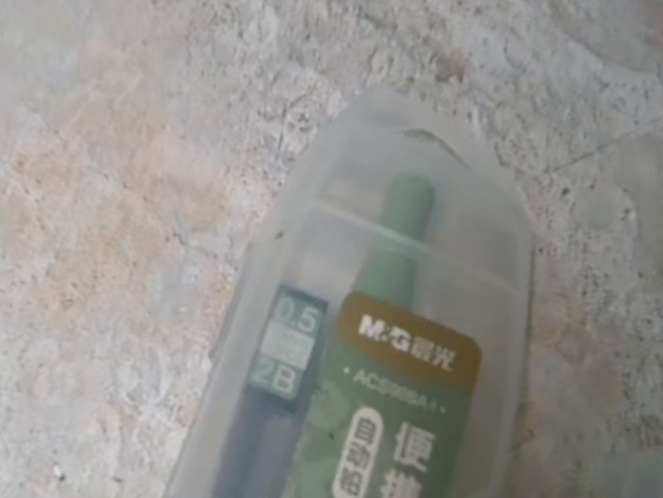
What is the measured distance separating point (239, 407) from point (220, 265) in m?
0.03

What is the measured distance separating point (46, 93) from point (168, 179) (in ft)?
0.09

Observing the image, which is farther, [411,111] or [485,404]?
[411,111]

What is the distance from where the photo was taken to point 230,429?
0.11m

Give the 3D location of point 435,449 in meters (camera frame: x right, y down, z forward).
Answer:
(0.015, 0.028, 0.103)

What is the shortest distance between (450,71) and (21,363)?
3.89 inches

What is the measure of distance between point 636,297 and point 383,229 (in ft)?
0.17

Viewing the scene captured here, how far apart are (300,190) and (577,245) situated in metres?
0.05

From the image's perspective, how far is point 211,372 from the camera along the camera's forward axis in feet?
0.37

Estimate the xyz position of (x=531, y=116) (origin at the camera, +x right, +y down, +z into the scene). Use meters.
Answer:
(0.038, -0.023, 0.149)

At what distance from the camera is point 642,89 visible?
0.16m

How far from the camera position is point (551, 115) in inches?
5.91

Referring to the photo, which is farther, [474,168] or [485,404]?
[474,168]

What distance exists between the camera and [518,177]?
0.469 ft

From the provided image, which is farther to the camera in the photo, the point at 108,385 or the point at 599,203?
the point at 599,203

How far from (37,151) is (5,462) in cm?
5.2

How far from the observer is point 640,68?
16.0cm

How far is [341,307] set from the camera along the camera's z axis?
0.11 m

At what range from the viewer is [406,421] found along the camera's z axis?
0.341ft

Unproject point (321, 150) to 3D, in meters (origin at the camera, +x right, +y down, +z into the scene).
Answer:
(-0.003, -0.017, 0.133)

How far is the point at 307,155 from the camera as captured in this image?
13.3cm
